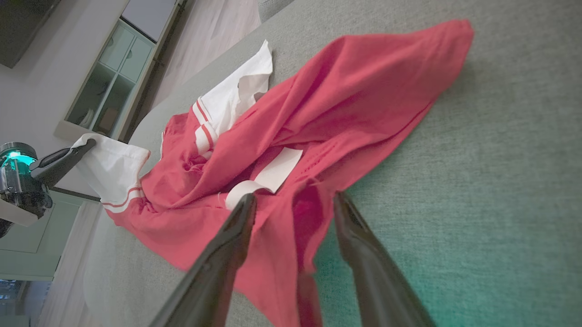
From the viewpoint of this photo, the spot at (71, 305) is 162 centimeters away.
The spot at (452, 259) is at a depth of 10 centimeters.
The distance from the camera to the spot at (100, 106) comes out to 176 centimeters.
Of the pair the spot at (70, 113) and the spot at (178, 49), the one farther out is the spot at (178, 49).
